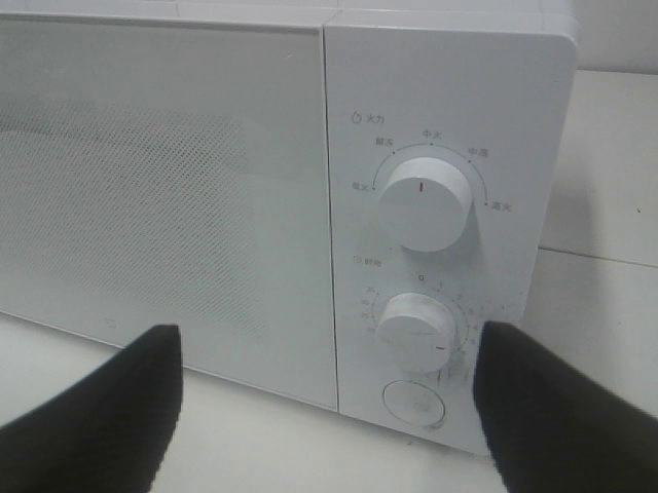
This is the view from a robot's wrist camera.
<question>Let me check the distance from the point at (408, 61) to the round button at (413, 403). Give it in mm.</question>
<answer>approx. 196 mm</answer>
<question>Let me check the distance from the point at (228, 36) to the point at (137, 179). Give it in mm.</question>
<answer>approx. 108 mm</answer>
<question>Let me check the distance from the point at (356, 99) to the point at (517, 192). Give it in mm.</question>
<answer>approx. 75 mm</answer>
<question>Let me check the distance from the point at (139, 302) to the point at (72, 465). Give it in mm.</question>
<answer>approx. 293 mm</answer>
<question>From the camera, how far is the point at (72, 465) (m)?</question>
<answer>approx. 0.07 m</answer>
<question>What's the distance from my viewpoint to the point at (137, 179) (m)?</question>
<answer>approx. 0.29 m</answer>
